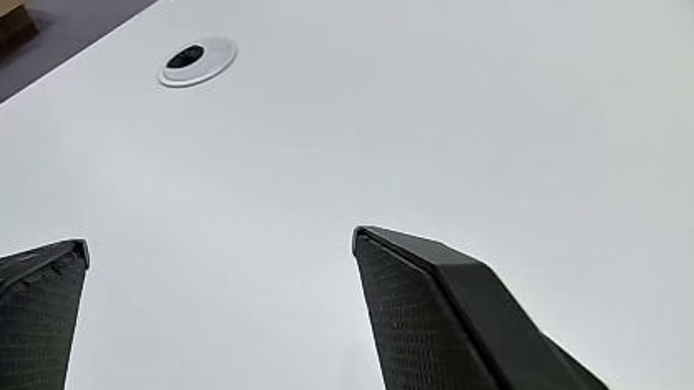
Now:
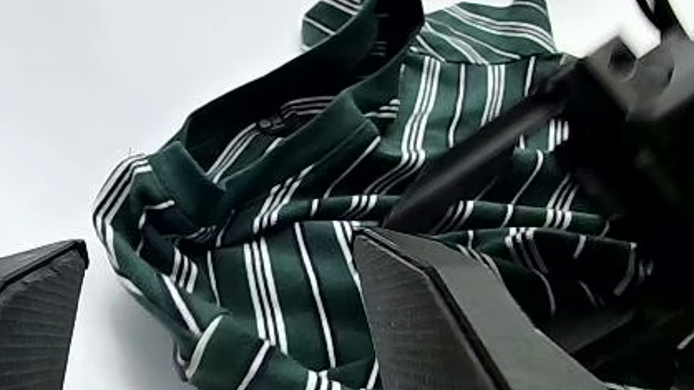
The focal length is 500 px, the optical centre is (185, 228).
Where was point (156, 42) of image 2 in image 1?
out of view
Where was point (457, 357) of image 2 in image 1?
on the gripper
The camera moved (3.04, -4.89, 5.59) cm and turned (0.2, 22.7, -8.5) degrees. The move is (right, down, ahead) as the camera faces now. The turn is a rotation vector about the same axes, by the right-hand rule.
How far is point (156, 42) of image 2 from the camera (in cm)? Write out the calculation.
Match in image 1: out of view, so can't triangulate
Estimated depth ≈ 36.2 cm
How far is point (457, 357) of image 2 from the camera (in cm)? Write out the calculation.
Match in image 1: it moves with the camera, so can't triangulate
Estimated depth ≈ 6.3 cm
